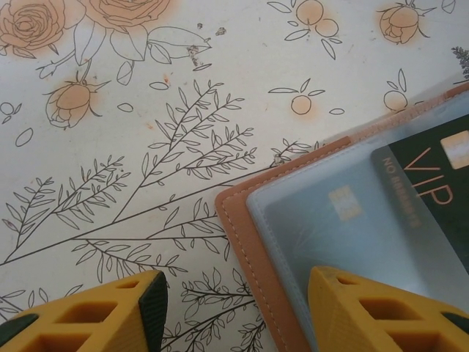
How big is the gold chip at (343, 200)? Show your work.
Physical span ≈ 1.1 cm
Opposite edges: (337, 188), (352, 217)
Apparent span = sqrt((352 - 337)^2 + (217 - 188)^2) = 33 px
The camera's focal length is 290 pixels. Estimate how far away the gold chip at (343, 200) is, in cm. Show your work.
Distance from the camera = focal length * physical span / apparent span = 290 * 1.1 / 33 = 9.7 cm
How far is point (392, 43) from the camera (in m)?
0.12
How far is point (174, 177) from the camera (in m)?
0.11
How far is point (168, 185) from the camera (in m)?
0.11
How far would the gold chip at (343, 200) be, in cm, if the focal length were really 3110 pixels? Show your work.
Distance from the camera = focal length * physical span / apparent span = 3110 * 1.1 / 33 = 103.7 cm
